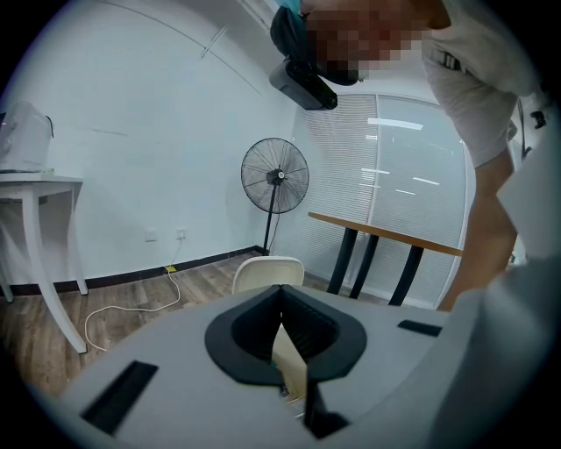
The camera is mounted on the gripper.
I'm trying to figure out if pixel <208, 238> or the wood-topped table located at <386, 234> is closer to the camera. Which?
the wood-topped table located at <386, 234>

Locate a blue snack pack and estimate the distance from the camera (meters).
no blue snack pack in this image

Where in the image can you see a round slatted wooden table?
round slatted wooden table not visible

Point to the standing fan.
<275, 174>

Pixel <252, 136> to pixel <276, 146>, how far?
0.45m

